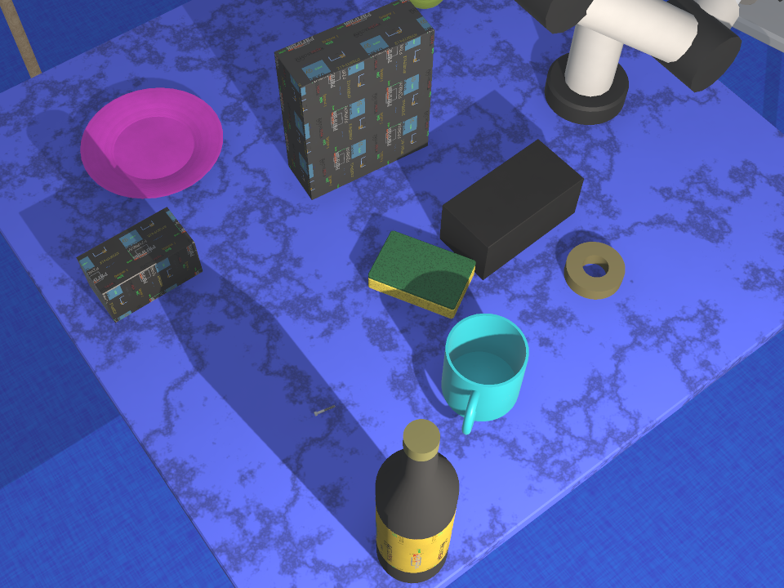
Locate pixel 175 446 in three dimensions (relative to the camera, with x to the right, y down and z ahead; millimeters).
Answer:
(-241, 170, 1129)

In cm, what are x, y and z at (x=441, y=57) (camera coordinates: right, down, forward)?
(7.0, -33.4, 143.2)

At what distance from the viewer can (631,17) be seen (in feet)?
3.85

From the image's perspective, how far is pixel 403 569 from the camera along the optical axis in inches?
39.96

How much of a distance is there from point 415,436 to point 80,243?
24.96 inches

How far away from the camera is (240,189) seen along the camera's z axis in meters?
1.31

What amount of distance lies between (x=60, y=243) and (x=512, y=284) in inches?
22.20

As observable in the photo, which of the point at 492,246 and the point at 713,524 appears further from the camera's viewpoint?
the point at 713,524

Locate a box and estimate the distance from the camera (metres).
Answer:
(510,207), 1.210 metres

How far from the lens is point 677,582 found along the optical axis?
183.3 cm

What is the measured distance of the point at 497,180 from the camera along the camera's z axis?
48.47 inches

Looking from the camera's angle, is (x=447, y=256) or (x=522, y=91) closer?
(x=447, y=256)

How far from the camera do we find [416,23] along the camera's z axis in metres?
1.17

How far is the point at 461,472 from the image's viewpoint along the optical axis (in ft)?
3.66

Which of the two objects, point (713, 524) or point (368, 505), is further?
point (713, 524)

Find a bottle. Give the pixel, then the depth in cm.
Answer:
(416, 505), 87.8 cm

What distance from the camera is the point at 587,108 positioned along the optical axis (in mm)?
1342

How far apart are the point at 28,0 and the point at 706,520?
202.5cm

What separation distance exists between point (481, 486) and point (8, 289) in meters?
1.39
